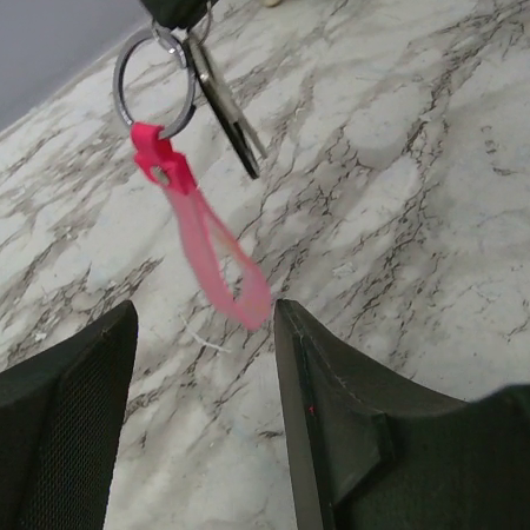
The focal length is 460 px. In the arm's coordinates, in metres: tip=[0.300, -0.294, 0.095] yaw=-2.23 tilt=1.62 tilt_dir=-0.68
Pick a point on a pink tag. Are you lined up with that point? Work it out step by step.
Pink tag: at (165, 165)
Where the gripper would land, going straight down: (278, 412)
Offset right in the image ≈ 0.005 m, after correcting for the viewing angle (in raw pixels, the point is left of the landing spot)
Offset up in the image ≈ 0.023 m
Image right, in the arm's axes = (cos(yaw), sin(yaw)) = (cos(-2.23), sin(-2.23)) = (-0.612, -0.790)
Image up, in the arm's axes = (-sin(yaw), cos(yaw)) = (0.790, -0.612)
Move = offset right · image right + offset up · image up = 0.005 · (-0.612, -0.790) + 0.023 · (0.790, -0.612) = (0.015, -0.018) m
Goal = tip + move = (0.300, -0.294) + (0.015, -0.018) = (0.315, -0.312) m
Distance to move = √(0.015² + (-0.018)²) = 0.023 m
Lined up (within 0.02 m)? 0.023 ≥ 0.02, so no
